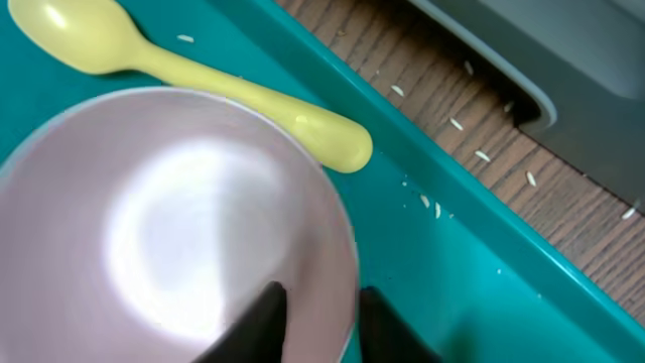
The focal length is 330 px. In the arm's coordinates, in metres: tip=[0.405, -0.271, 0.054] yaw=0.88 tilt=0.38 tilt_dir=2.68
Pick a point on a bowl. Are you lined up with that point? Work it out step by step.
Bowl: at (171, 207)
Spot straight below the gripper: (326, 272)
Error right in the image ≈ -0.063 m
Error up in the image ≈ 0.021 m
Image right, in the arm's axes = (cos(yaw), sin(yaw)) = (cos(0.88), sin(0.88)) = (0.637, 0.771)
Image up, in the arm's axes = (-sin(yaw), cos(yaw)) = (-0.771, 0.637)
Move = error right × image right + error up × image up = -0.063 × (0.637, 0.771) + 0.021 × (-0.771, 0.637) = (-0.056, -0.035) m
New position = tip + move = (0.405, -0.271) + (-0.056, -0.035) = (0.349, -0.306) m
Length of the move = √((-0.056)² + (-0.035)²) = 0.066 m
Lined up (within 0.02 m)? 0.066 ≥ 0.02, so no
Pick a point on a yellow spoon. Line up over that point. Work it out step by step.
Yellow spoon: at (84, 30)
Spot straight below the gripper: (326, 272)
Error right in the image ≈ -0.101 m
Error up in the image ≈ 0.092 m
Image right, in the arm's axes = (cos(yaw), sin(yaw)) = (cos(0.88), sin(0.88)) = (0.637, 0.771)
Image up, in the arm's axes = (-sin(yaw), cos(yaw)) = (-0.771, 0.637)
Move = error right × image right + error up × image up = -0.101 × (0.637, 0.771) + 0.092 × (-0.771, 0.637) = (-0.135, -0.019) m
New position = tip + move = (0.405, -0.271) + (-0.135, -0.019) = (0.270, -0.290) m
Length of the move = √((-0.135)² + (-0.019)²) = 0.136 m
Lined up to begin with (within 0.02 m)? 0.136 ≥ 0.02, so no
